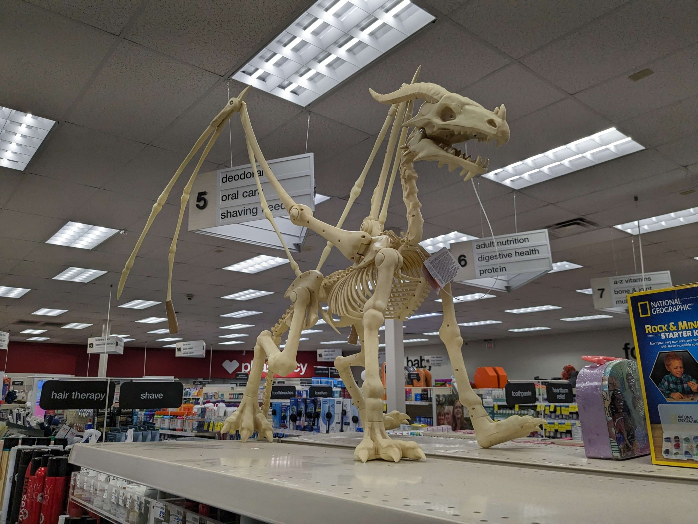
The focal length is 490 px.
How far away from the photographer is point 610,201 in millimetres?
5508

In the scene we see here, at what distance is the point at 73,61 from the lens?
10.2 feet

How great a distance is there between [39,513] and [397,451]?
6.80 ft

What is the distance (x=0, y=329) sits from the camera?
14.2 metres

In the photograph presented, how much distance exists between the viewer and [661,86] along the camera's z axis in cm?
344

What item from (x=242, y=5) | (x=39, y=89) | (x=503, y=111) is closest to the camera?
(x=503, y=111)

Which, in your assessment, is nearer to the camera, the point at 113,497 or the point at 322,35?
the point at 113,497

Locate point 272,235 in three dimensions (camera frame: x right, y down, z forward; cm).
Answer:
(-78, -27, 495)

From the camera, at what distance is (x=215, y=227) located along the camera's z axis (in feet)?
14.2

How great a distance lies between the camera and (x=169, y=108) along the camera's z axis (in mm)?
3660

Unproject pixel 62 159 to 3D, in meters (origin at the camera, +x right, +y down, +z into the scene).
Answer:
(-2.57, -0.92, 4.39)

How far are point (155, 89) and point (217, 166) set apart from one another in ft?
3.94

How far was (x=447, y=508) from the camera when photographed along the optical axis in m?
0.86

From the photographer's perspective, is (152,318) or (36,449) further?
(152,318)

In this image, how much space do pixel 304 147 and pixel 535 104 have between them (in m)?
1.90

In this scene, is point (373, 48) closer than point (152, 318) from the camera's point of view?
Yes

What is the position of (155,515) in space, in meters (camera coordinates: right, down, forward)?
(-0.67, 0.88, 1.70)

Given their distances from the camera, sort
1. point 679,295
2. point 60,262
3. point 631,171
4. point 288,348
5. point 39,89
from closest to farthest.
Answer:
1. point 679,295
2. point 288,348
3. point 39,89
4. point 631,171
5. point 60,262

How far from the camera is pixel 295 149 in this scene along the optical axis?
4.33 metres

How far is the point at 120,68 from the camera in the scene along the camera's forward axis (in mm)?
3205

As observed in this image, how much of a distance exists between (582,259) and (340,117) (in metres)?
5.57

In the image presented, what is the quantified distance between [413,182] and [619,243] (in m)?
6.14

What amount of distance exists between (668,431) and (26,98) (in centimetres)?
417
